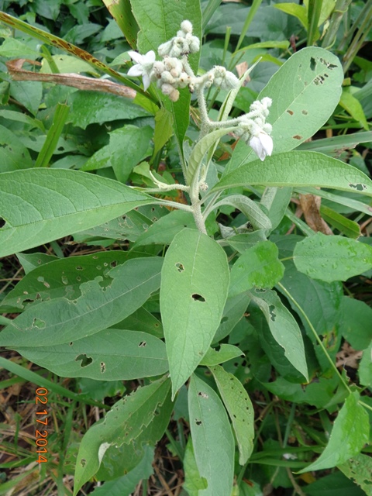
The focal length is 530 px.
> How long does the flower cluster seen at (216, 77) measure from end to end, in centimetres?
Approximately 9 centimetres.
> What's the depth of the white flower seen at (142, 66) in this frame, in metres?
I'd estimate 0.30 metres.
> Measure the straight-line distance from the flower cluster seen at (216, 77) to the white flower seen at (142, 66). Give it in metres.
Somewhere around 0.04 metres.
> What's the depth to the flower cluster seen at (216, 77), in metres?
0.30 metres.
